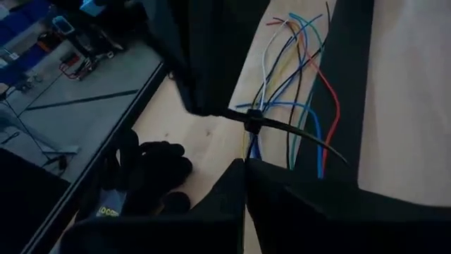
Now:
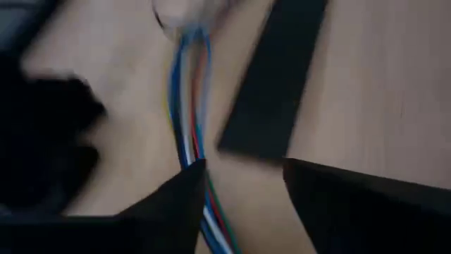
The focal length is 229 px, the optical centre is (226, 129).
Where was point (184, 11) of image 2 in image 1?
[247, 86]
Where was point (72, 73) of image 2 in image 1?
[163, 139]
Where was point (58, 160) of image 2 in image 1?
[161, 204]
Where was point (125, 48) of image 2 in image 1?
[202, 117]
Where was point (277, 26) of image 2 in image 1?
[325, 88]
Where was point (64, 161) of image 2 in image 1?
[165, 204]
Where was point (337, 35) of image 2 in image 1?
[379, 89]
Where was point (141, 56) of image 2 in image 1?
[216, 122]
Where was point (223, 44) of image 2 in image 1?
[281, 106]
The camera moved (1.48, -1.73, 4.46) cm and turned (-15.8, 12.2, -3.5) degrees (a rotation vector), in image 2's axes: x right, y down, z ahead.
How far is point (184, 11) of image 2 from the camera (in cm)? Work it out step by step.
Match in image 1: (247, 86)
Lens distortion: small
Corrected for the turn = (247, 86) rotated by (15.8, -12.2, 3.5) degrees = (202, 15)
Parallax in x = 202 − 184 = 18 px
Pixels from centre = 202 − 226 = -24 px
Depth = (focal length × move right − pixels from centre × move ahead) / parallax = (229 × 1.48 − (-24) × 4.46) / 18 = (338.92 − (-107.04)) / 18 = 445.96 / 18 = 24.8 cm
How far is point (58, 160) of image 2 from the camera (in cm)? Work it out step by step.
Match in image 1: (161, 204)
Lens distortion: small
Corrected for the turn = (161, 204) rotated by (15.8, -12.2, 3.5) degrees = (106, 136)
Parallax in x = 106 − 58 = 48 px
Pixels from centre = 106 − 226 = -120 px
Depth = (focal length × move right − pixels from centre × move ahead) / parallax = (229 × 1.48 − (-120) × 4.46) / 48 = (338.92 − (-535.2)) / 48 = 874.12 / 48 = 18.2 cm
